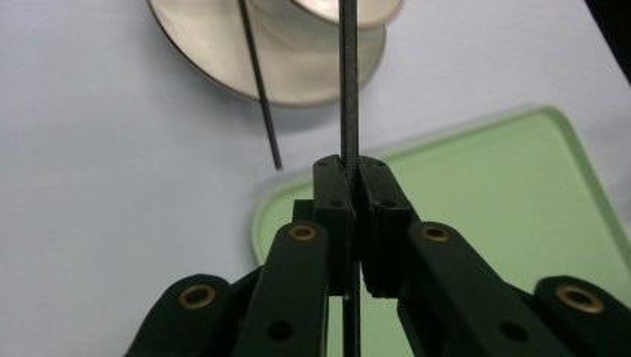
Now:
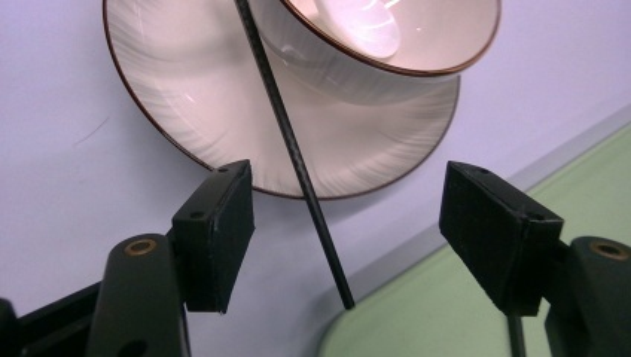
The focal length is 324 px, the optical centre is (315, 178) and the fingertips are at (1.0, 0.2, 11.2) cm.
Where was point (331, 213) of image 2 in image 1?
[280, 127]
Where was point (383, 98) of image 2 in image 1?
[319, 44]
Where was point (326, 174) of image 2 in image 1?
[279, 97]
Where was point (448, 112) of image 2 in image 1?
[372, 63]
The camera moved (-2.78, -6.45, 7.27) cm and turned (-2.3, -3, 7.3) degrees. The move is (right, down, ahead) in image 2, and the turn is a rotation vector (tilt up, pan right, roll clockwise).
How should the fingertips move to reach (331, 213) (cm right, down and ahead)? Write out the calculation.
Same point in image 1: (280, 127)
Lens distortion: small
With the camera's turn undone = (280, 127) rotated by (2.3, 3, -7.3) degrees = (290, 118)
Shift in y = 118 - 213 = -95 px
Pixels from centre = 118 - 178 = -60 px
Depth = (focal length * move down - pixels from centre * move ahead) / shift = (324 * (-6.45) - (-60) * 7.27) / (-95) = (-2089.8 - (-436.2)) / (-95) = -1653.6 / (-95) = 17.4 cm
Right of the camera = (x - centre x) * depth / focal length = (331 - 315) * 17.4 / 324 = 0.9 cm
Down from the camera = (y - centre y) * depth / focal length = (213 - 178) * 17.4 / 324 = 1.9 cm
Offset = (right, down, depth) - fingertips = (0.9, 1.9, 17.4) - (1.0, 0.2, 11.2) = (-0.1, 1.7, 6.2) cm
Between the fingers? no
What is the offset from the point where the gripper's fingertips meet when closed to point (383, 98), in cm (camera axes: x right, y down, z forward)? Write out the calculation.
Same point in image 1: (319, 44)
Lens distortion: small
With the camera's turn undone = (319, 44) rotated by (2.3, 3, -7.3) degrees = (318, 28)
Shift in y = 28 - 98 = -70 px
Pixels from centre = 28 - 178 = -150 px
Depth = (focal length * move down - pixels from centre * move ahead) / shift = (324 * (-6.45) - (-150) * 7.27) / (-70) = (-2089.8 - (-1090.5)) / (-70) = -999.3 / (-70) = 14.3 cm
Right of the camera = (x - centre x) * depth / focal length = (383 - 315) * 14.3 / 324 = 3.0 cm
Down from the camera = (y - centre y) * depth / focal length = (98 - 178) * 14.3 / 324 = -3.5 cm
Offset = (right, down, depth) - fingertips = (3.0, -3.5, 14.3) - (1.0, 0.2, 11.2) = (2.0, -3.7, 3.1) cm
Between the fingers? no
